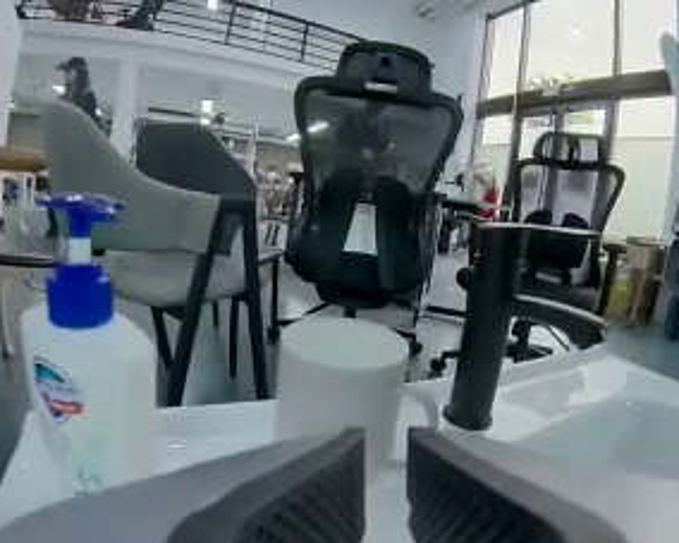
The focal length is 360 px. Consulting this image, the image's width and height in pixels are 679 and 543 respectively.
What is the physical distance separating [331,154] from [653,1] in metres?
4.888

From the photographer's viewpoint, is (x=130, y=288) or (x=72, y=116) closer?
(x=72, y=116)

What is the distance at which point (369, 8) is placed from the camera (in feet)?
18.255

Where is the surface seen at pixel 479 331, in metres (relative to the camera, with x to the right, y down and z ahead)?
(0.115, 0.051, 0.283)

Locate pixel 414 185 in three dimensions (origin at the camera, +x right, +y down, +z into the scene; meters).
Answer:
(0.242, -0.279, 1.125)

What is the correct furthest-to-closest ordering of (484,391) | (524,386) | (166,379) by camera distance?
(166,379), (524,386), (484,391)

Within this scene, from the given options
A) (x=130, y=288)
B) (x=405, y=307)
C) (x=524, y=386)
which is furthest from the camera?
(x=405, y=307)

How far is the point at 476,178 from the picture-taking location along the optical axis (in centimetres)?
513.4

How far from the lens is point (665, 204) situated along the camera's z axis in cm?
279.8

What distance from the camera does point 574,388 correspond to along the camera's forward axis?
372mm

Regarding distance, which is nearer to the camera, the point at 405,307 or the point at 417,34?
the point at 405,307

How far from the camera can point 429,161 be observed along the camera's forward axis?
1082mm

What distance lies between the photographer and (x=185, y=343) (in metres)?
0.715

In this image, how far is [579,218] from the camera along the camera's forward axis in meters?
1.382

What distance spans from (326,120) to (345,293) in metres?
0.550

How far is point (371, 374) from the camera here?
0.200 meters

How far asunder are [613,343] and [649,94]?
307.1cm

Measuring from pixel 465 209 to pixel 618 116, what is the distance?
10.567ft

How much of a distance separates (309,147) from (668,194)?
376.3cm

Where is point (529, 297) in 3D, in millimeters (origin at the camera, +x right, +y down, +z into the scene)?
(148, 22, 259)

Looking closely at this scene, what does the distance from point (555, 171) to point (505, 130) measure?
419.6 centimetres

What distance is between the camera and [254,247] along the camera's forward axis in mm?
814

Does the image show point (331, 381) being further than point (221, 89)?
No
